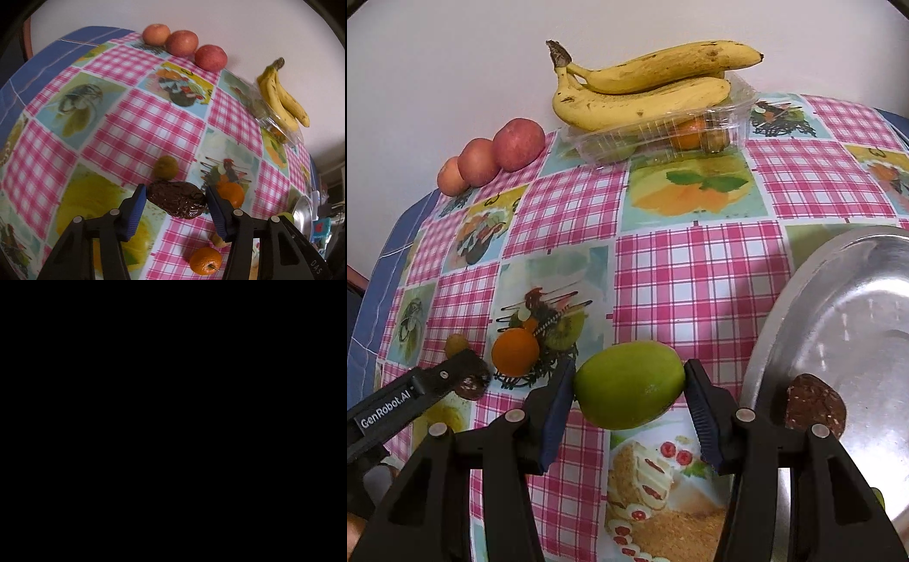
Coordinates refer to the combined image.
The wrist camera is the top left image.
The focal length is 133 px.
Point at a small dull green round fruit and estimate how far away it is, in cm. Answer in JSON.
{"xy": [166, 167], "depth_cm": 12.9}
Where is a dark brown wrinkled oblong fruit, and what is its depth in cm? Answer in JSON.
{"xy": [177, 200], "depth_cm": 10.4}
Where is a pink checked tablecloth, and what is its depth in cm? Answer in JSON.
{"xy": [133, 129], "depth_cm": 15.5}
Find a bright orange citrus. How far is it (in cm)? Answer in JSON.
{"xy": [231, 192], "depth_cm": 13.2}
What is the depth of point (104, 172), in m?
0.126
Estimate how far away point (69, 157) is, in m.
0.116
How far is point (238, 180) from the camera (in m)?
0.175
